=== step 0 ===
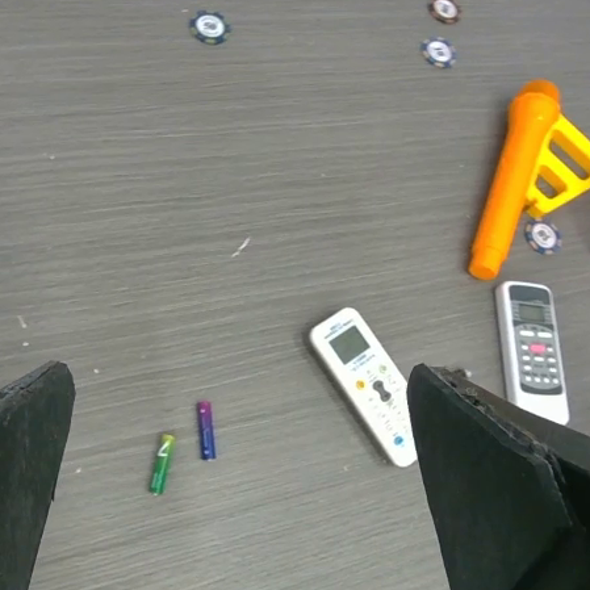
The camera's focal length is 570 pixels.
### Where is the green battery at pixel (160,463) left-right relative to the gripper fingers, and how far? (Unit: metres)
left by 0.07

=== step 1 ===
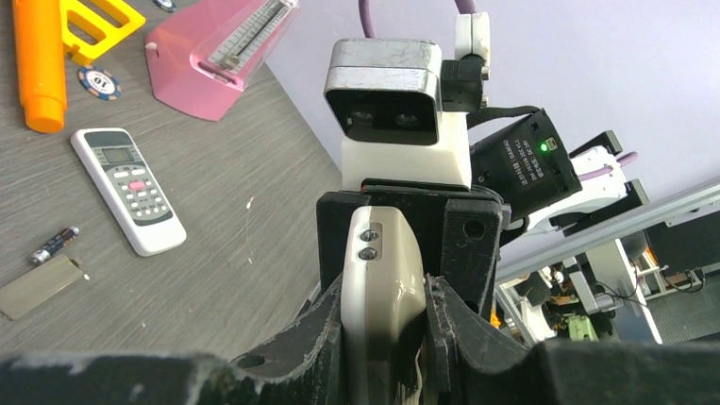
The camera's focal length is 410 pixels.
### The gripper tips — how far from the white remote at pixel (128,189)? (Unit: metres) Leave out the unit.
0.36

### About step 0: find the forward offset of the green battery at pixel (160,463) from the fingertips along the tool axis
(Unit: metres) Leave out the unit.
0.10

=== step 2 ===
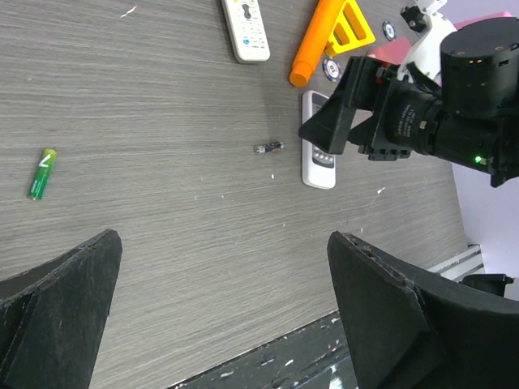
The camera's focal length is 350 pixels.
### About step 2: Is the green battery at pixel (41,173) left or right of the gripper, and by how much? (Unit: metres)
left by 0.15

